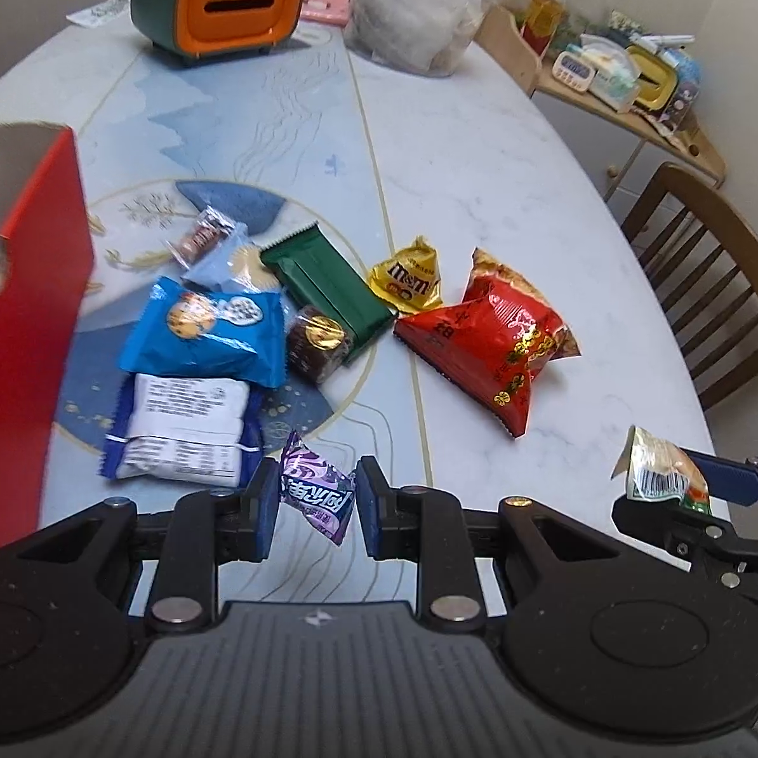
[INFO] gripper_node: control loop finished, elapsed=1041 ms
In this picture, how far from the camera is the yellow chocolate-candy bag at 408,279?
Approx. 0.310 metres.

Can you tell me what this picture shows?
A black gripper is seen over a pale marble-look table scattered with colourful wrapped snacks and sweets, with a wooden chair and a cluttered shelf in the background.

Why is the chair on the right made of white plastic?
It isn't white plastic; the chair looks like brown wood.

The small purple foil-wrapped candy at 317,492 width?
Approx. 0.017 metres.

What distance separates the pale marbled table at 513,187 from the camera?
Approx. 0.462 metres.

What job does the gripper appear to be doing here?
It seems to be picking up wrapped snacks from the table.

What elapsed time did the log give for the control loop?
1041 ms

